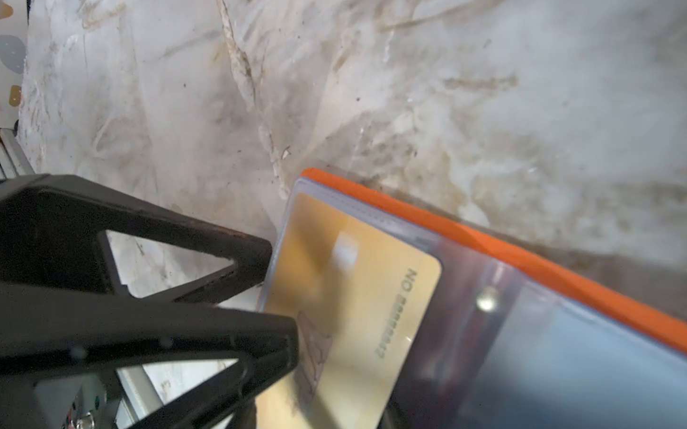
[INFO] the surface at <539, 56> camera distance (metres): 0.08
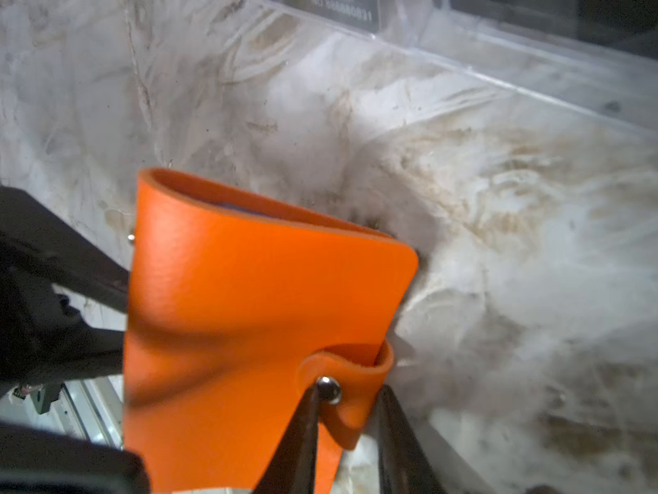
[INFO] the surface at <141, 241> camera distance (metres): 0.07
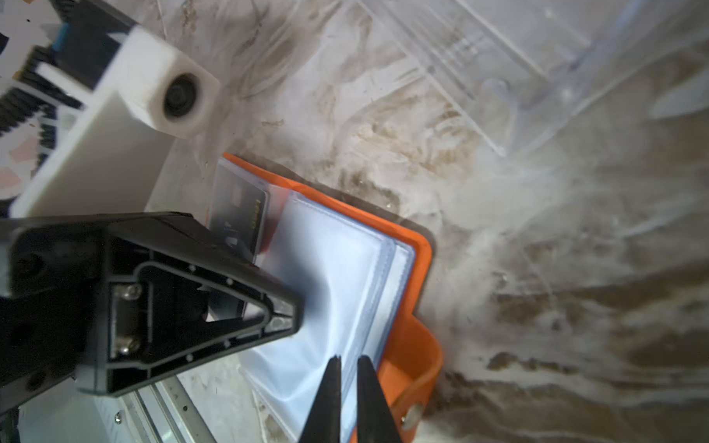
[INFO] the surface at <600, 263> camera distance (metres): 0.08
